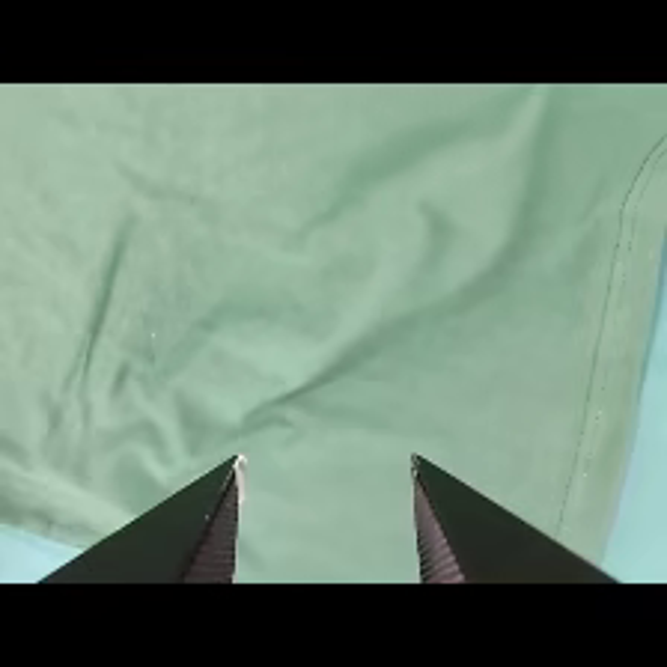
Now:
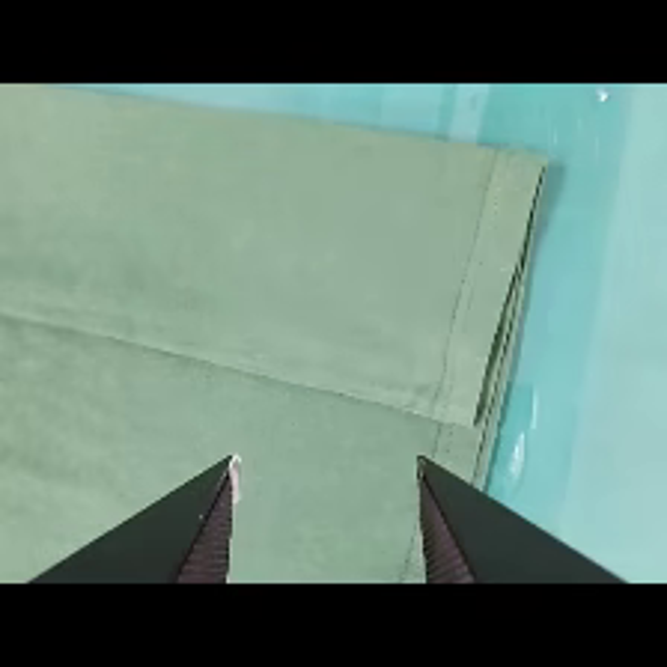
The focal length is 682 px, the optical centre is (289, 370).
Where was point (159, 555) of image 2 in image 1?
on the gripper
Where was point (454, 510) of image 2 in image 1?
on the gripper
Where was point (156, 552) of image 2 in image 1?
on the gripper
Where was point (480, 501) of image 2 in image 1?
on the gripper
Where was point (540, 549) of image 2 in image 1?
on the gripper
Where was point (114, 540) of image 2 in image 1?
on the gripper
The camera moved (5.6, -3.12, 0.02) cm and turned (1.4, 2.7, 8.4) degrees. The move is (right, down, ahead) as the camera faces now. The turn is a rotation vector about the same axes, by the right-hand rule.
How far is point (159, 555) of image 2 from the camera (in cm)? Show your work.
In image 1: it moves with the camera, so can't triangulate
Depth ≈ 11.2 cm
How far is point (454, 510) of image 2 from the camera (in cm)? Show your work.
In image 1: it moves with the camera, so can't triangulate
Depth ≈ 14.2 cm
